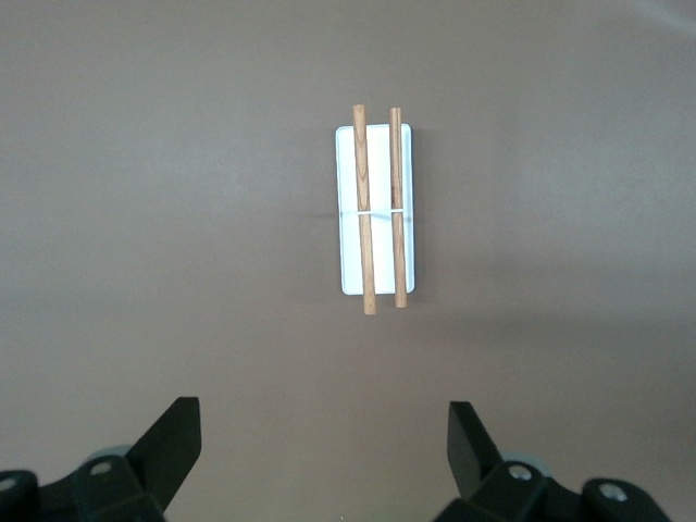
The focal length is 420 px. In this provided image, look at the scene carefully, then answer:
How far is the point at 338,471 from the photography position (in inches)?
26.16

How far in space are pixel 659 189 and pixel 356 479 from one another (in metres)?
0.623

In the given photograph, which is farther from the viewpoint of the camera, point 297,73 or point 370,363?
point 370,363

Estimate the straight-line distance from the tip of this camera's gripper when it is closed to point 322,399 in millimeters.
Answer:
509

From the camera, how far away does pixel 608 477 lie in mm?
645

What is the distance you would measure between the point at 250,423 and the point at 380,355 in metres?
0.232

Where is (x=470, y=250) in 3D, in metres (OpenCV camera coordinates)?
(0.173, -0.022, 0.614)

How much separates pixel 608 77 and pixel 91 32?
729 mm

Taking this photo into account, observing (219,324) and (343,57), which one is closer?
(343,57)

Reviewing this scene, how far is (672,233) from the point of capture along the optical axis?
0.599m

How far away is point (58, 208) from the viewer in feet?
2.068

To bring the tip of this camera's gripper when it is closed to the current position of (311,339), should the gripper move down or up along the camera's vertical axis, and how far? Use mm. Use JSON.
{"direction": "down", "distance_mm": 50}

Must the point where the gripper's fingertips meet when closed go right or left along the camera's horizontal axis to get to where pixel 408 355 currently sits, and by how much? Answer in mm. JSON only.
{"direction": "right", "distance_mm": 96}

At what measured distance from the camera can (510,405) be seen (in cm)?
63.9

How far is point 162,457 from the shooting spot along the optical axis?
0.398 feet

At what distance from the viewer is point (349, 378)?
64.6 centimetres

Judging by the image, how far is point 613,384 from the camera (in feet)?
2.063

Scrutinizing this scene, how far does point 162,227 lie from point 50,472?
450 mm

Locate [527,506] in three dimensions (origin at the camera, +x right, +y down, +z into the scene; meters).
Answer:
(0.039, 0.053, 0.093)

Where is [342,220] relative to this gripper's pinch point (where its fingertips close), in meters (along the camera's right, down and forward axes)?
(-0.003, -0.128, 0.448)

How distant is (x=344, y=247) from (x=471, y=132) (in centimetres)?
24.3

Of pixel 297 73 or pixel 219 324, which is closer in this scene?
pixel 297 73

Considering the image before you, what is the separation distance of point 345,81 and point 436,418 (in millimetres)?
518

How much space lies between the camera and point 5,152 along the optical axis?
62.2cm

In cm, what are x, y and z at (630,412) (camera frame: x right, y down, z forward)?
(42.2, 22.3, 63.3)
